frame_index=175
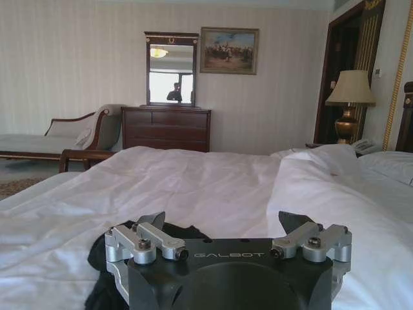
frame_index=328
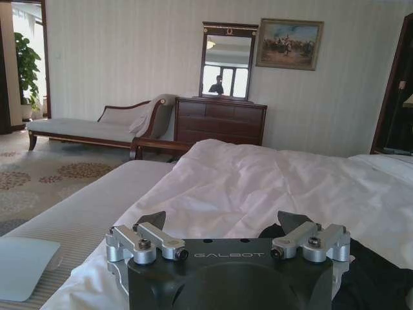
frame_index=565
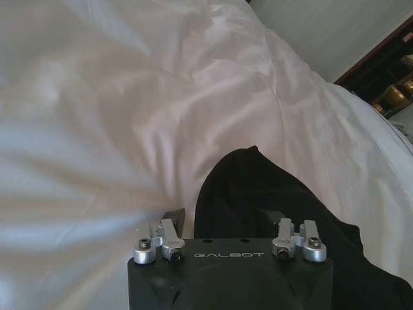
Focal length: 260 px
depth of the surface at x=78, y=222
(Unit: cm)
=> about 14 cm
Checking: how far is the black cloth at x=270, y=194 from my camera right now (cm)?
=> about 25 cm
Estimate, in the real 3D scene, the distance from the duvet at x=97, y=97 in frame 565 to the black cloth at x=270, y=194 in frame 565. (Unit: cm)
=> about 18 cm
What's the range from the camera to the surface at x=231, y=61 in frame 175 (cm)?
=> about 352 cm
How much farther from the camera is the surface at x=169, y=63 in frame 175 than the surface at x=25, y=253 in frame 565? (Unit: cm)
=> 339 cm
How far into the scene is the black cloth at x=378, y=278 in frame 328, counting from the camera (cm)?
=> about 49 cm
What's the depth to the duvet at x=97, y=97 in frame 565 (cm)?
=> about 21 cm
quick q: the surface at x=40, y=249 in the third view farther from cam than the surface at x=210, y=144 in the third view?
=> nope
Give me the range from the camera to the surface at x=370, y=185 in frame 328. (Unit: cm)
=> about 108 cm
